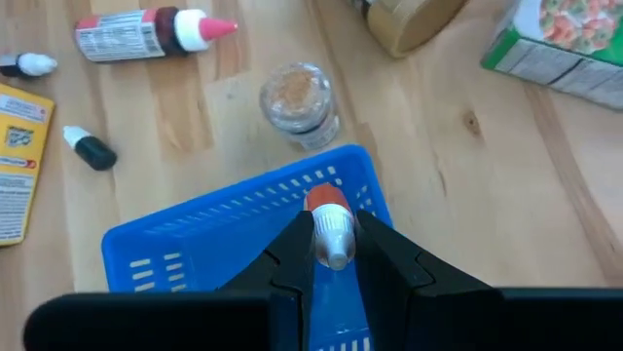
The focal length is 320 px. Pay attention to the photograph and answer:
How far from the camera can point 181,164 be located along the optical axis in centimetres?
23.8

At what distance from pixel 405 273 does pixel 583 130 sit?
0.196 meters

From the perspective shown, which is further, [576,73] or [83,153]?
[83,153]

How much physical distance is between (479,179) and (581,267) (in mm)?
72

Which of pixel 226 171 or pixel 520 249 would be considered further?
pixel 226 171

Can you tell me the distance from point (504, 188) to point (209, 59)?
22.6cm

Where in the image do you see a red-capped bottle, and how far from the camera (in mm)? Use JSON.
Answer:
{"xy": [146, 35], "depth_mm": 224}

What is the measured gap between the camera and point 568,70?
0.170 meters

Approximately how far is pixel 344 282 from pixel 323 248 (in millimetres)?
116

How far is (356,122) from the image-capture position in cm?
21.6

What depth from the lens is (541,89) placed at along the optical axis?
195 millimetres

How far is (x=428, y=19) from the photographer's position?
0.182 metres

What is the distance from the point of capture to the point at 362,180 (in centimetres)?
15.8

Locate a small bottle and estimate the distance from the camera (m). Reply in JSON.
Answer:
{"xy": [331, 223], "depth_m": 0.101}

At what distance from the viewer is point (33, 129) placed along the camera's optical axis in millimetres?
251

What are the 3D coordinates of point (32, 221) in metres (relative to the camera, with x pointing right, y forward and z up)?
(-0.228, 0.257, -0.040)

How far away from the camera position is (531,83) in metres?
0.197

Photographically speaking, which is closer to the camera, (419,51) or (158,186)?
(419,51)

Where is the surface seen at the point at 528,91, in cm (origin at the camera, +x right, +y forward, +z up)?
(13.6, 19.7, 5.1)

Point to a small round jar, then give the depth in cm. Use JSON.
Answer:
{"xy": [299, 102], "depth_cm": 16.4}

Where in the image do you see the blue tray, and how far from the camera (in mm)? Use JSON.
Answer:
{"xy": [210, 229], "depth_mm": 221}
